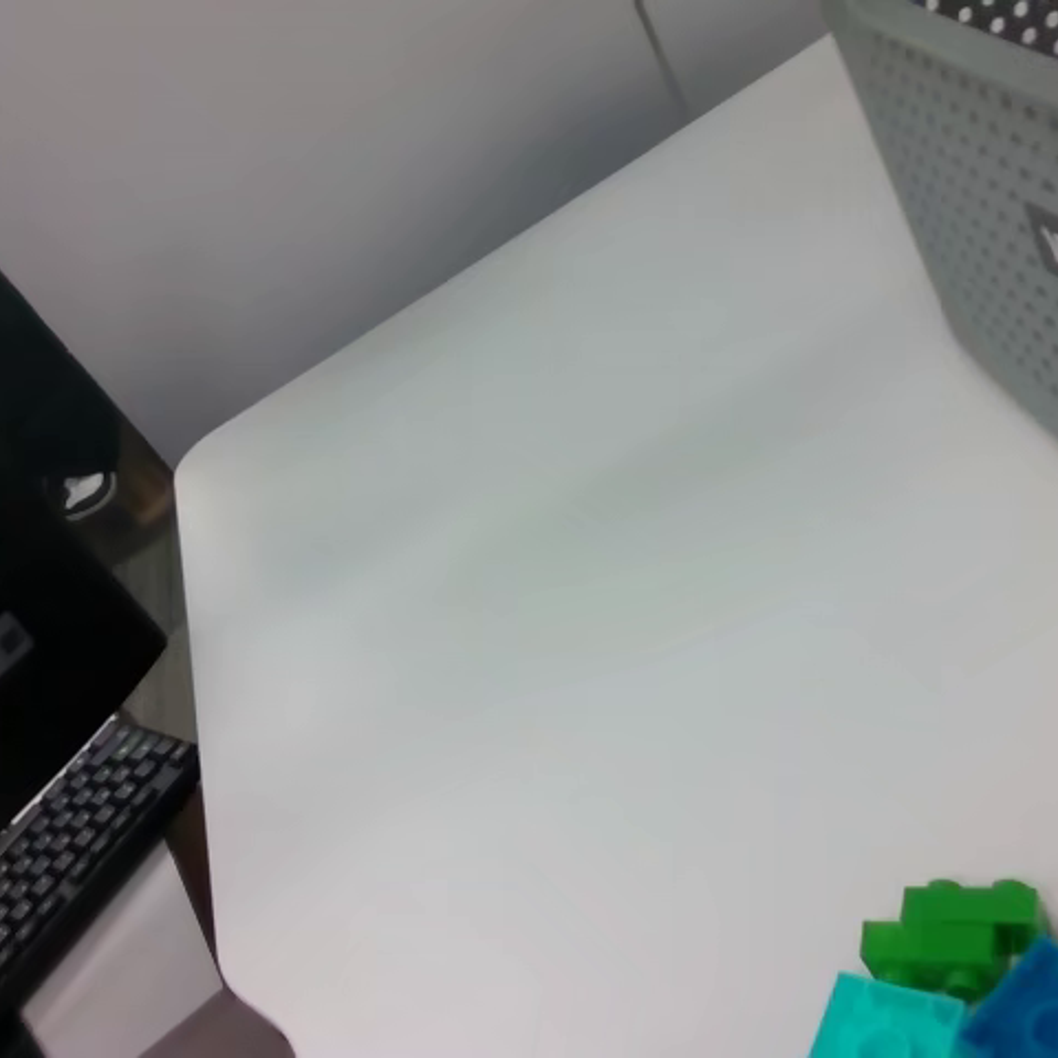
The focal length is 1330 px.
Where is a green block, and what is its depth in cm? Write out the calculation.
Location: (931, 957)
Opposite edges: (862, 960), (1005, 963)
Size in pixels = sqrt((1005 - 862)**2 + (963 - 960)**2) = 143 px
Real size ~ 3.2 cm
Distance = focal length * real size / size in pixels = 1330 * 3.2 / 143 = 29.8 cm
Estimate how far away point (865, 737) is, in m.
0.38
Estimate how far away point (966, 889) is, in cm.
31.9
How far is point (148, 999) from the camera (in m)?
0.73
